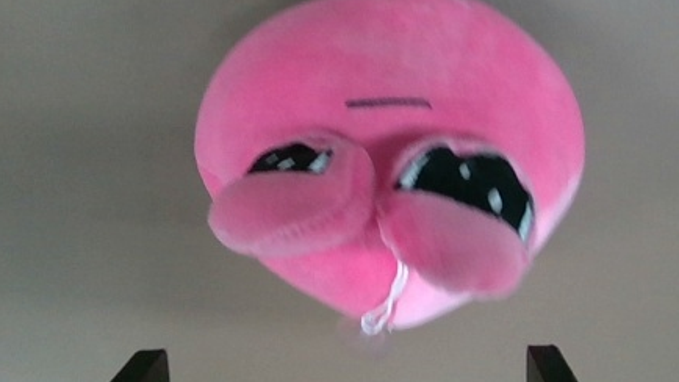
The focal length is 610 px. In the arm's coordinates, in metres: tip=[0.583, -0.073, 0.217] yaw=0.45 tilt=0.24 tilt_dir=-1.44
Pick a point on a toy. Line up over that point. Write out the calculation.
Toy: at (385, 152)
Going straight down, the gripper lands at: (372, 232)
Error right in the picture ≈ 0.004 m
Error up in the picture ≈ 0.024 m
Picture right, in the arm's axes = (cos(yaw), sin(yaw)) = (cos(0.45), sin(0.45)) = (0.900, 0.435)
Picture up, in the arm's axes = (-sin(yaw), cos(yaw)) = (-0.435, 0.900)
Move = error right * picture right + error up * picture up = 0.004 * (0.900, 0.435) + 0.024 * (-0.435, 0.900) = (-0.007, 0.023) m
Target = tip + move = (0.583, -0.073) + (-0.007, 0.023) = (0.576, -0.050) m
Length of the move = sqrt((-0.007)^2 + 0.023^2) = 0.024 m
Already lined up (within 0.02 m)? 0.024 >= 0.02, so no
